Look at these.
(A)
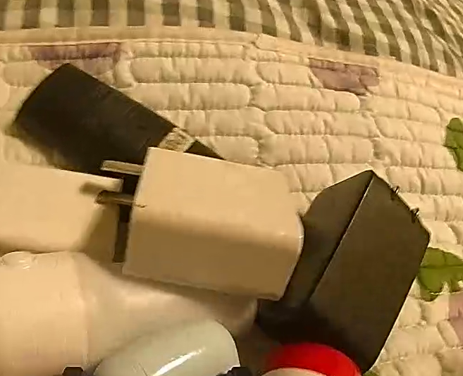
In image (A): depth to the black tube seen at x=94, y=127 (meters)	0.171
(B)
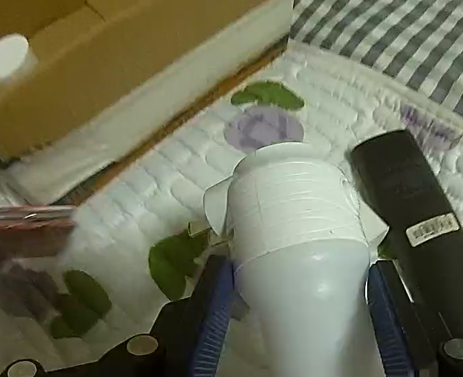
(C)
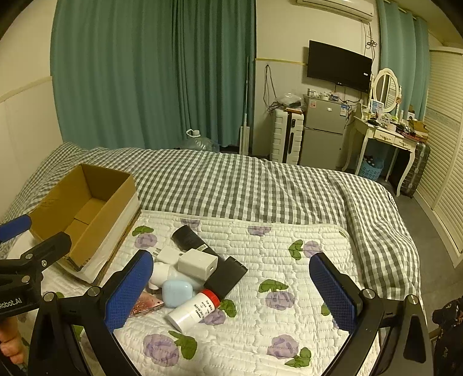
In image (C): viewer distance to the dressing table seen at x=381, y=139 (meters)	1.334
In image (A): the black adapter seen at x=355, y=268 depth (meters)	0.136
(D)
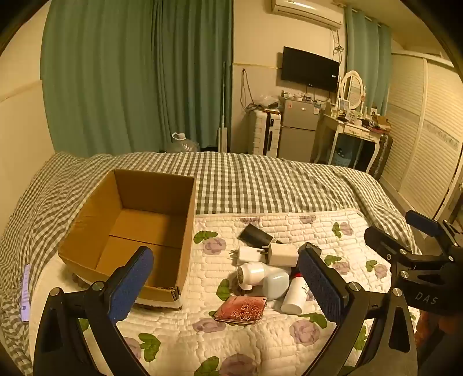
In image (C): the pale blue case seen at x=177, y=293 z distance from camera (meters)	0.240
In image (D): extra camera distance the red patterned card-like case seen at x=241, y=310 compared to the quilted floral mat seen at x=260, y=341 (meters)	0.063
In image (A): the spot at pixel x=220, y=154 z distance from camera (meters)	0.197
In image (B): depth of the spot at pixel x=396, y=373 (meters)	0.077
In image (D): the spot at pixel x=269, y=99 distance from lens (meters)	1.563
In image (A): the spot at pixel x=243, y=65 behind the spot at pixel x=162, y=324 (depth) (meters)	0.099
